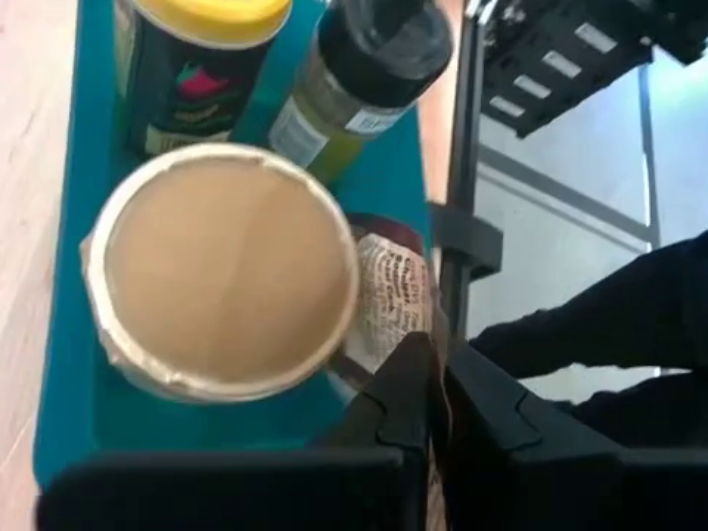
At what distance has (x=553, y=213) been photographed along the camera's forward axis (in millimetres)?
1601

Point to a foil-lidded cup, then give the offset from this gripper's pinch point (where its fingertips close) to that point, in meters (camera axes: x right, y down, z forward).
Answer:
(223, 273), offset (-0.047, -0.018, 0.000)

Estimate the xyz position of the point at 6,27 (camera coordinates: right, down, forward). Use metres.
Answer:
(-0.144, -0.099, 0.210)

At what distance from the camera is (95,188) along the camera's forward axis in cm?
14.9

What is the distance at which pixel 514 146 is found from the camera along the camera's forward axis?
5.261 feet

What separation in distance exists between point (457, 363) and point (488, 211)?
1.46 metres

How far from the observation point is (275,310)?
0.363 ft

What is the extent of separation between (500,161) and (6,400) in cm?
155.8

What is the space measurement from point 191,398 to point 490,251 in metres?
0.22

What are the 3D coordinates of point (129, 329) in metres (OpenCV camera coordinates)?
(-0.044, 0.013, 0.096)

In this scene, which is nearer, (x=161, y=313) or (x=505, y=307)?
(x=161, y=313)

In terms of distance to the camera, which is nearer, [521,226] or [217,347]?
[217,347]

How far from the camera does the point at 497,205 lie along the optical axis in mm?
1500

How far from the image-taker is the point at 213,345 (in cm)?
10.3

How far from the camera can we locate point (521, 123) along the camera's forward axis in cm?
58.6

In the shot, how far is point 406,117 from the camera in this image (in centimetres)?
20.4

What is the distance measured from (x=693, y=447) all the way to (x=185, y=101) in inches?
28.37

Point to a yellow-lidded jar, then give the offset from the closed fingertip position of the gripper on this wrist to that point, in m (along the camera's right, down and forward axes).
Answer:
(195,59), offset (-0.064, -0.080, 0.034)

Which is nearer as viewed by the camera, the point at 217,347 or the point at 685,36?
the point at 217,347

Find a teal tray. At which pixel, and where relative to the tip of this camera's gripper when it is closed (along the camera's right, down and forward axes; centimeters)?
[62,428], offset (-9.1, 2.1, 1.6)

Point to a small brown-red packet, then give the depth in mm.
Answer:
(390, 301), 113 mm

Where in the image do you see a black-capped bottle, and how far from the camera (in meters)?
(363, 74), 0.158 meters
